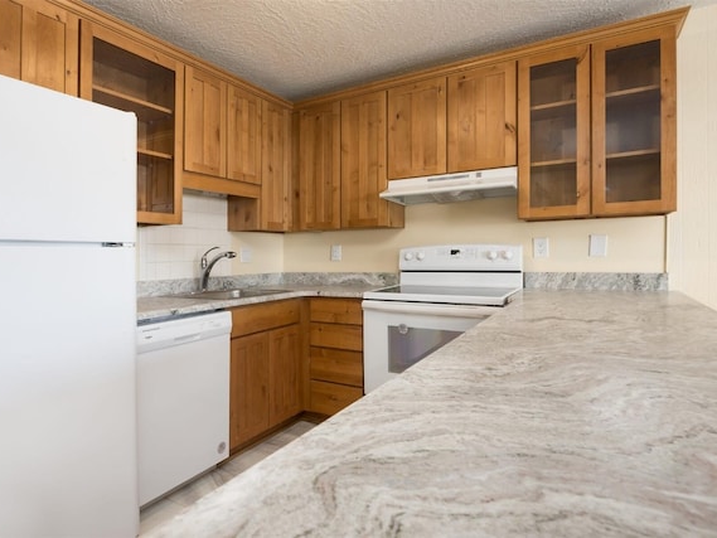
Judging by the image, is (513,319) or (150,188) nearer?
(513,319)

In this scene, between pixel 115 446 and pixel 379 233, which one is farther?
pixel 379 233

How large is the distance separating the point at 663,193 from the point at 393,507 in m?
2.29

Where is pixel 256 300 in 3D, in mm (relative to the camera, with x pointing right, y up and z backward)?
(-563, -172, -2255)

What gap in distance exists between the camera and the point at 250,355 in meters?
2.27

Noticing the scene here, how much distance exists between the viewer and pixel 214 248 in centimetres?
267

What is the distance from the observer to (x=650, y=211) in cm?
206

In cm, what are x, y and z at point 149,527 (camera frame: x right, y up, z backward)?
(-84, -104, -164)

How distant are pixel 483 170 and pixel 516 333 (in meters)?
1.54

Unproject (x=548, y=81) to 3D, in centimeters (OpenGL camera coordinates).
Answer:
(103, 102, -229)

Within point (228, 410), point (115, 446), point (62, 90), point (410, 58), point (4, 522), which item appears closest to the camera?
point (4, 522)

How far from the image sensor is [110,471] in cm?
140

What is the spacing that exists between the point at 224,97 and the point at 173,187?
691 millimetres

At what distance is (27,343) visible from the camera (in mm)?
1179

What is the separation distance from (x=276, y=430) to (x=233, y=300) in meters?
0.93

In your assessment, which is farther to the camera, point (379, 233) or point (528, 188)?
point (379, 233)

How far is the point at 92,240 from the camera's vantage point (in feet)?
4.34

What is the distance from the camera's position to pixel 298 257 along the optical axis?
3.32 metres

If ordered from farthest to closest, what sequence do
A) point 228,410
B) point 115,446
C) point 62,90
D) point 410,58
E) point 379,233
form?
point 379,233 > point 410,58 > point 228,410 > point 62,90 > point 115,446

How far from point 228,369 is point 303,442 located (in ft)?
5.88

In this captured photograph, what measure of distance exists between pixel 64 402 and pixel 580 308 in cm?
179

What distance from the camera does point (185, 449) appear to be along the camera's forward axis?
1861 mm

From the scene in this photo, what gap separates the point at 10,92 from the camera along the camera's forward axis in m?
1.15
